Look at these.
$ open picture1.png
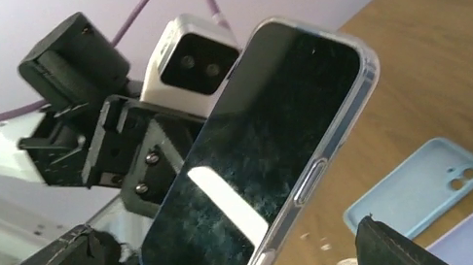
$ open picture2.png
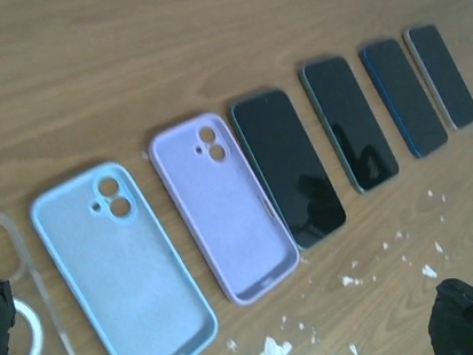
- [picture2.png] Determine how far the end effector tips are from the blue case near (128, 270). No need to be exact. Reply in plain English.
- 9 inches away.
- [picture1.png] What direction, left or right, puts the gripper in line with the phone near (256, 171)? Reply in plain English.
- Right!
